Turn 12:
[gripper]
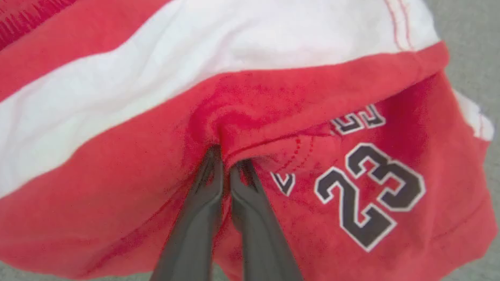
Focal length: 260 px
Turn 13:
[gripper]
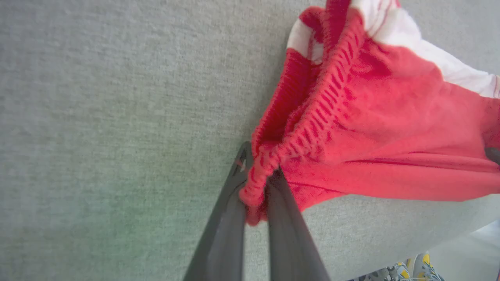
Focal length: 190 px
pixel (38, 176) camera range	76 mm
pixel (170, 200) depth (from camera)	96 mm
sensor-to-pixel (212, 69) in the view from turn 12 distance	106 mm
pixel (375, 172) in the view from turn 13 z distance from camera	143 mm
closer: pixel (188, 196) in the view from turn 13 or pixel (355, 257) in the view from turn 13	pixel (188, 196) in the view from turn 13
